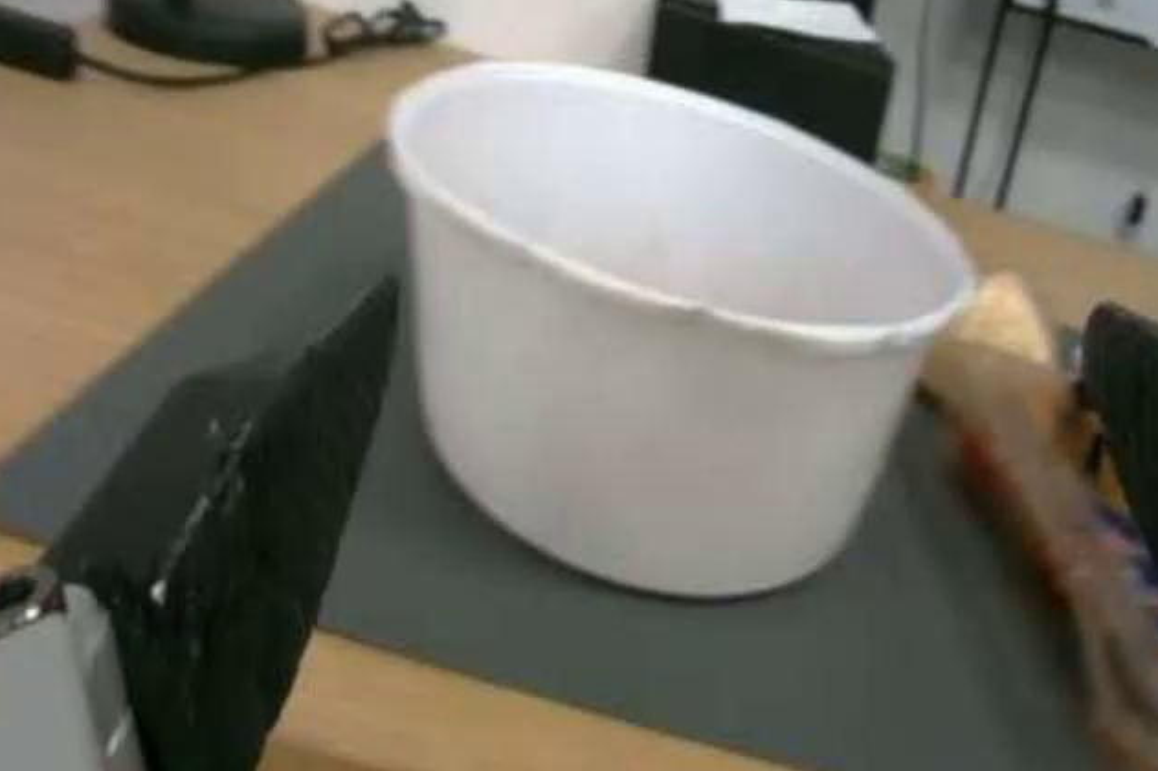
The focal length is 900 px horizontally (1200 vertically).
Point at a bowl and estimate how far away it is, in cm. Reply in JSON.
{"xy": [670, 333], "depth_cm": 26.9}
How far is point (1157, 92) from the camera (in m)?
2.936
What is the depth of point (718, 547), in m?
0.311
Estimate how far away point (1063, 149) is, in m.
3.018
